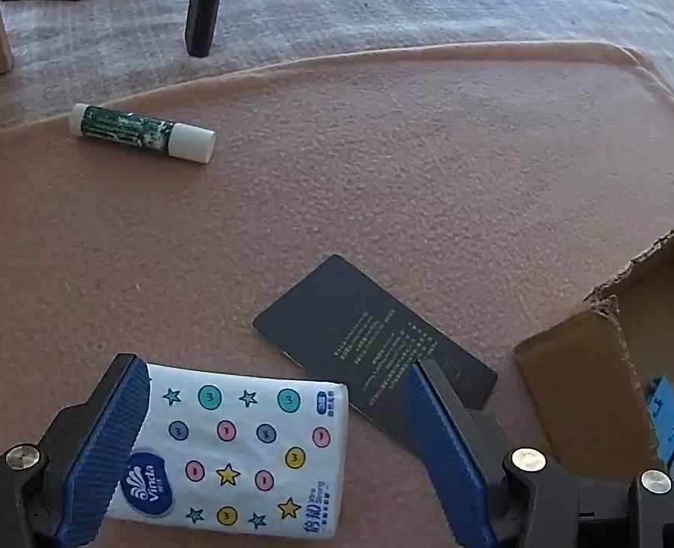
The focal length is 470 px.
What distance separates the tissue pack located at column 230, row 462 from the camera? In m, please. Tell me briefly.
0.136 m.

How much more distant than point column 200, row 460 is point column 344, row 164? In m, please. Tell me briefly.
0.092 m, approximately.

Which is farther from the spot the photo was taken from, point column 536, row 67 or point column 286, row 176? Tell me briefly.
The more distant is point column 536, row 67.

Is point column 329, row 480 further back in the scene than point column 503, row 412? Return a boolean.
false

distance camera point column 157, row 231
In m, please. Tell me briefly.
Somewhere near 0.190 m.

